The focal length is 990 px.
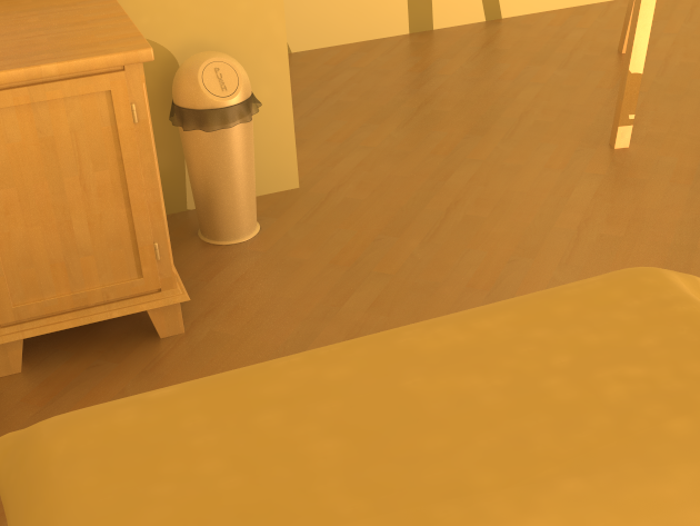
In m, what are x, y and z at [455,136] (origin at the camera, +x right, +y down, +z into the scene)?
(0.37, -0.44, 3.44)

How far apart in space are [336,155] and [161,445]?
81.9 inches

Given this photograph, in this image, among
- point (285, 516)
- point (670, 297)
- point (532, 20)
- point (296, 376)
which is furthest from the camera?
point (532, 20)

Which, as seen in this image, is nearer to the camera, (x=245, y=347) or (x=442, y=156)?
(x=245, y=347)

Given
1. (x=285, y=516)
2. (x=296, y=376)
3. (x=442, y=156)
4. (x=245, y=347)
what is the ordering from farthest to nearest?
(x=442, y=156) → (x=245, y=347) → (x=296, y=376) → (x=285, y=516)

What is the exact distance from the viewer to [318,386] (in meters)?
1.48

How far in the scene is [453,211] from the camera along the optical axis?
292 centimetres

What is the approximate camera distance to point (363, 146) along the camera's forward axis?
3406 mm

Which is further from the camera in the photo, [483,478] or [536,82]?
[536,82]

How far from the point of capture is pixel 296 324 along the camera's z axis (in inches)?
95.5

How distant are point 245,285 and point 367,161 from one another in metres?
0.85

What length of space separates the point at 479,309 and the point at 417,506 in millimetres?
481

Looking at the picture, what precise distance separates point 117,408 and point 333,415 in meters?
0.32

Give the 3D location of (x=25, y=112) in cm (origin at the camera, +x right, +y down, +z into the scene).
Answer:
(-68, -31, 204)

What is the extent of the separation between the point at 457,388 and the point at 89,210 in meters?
1.08

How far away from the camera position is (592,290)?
167 centimetres

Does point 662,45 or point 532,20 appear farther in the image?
point 532,20

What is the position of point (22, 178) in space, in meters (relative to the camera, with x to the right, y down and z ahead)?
(-0.70, -0.18, 2.10)

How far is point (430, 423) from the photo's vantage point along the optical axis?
139 cm

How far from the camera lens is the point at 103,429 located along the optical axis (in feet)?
4.63

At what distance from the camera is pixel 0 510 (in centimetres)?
190

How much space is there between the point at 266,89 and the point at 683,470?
1966 millimetres

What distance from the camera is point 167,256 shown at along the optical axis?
231cm
